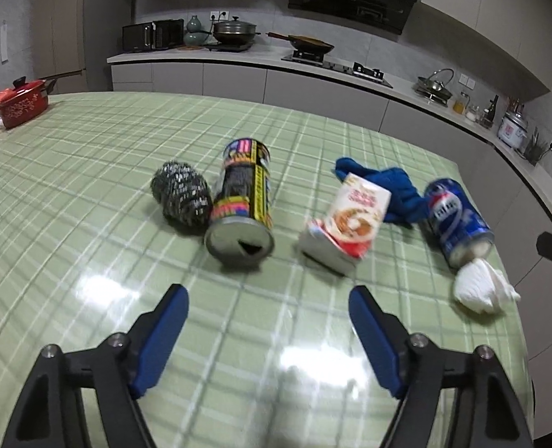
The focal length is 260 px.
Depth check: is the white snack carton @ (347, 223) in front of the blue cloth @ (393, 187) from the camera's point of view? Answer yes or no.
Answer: yes
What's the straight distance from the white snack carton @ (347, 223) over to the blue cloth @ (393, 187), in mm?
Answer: 90 mm
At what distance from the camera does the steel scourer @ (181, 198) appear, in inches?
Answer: 8.2 in
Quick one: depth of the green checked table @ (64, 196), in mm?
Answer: 228 mm
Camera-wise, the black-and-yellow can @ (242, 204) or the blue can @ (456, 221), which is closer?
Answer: the black-and-yellow can
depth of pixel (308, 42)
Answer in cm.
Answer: 133.7 cm
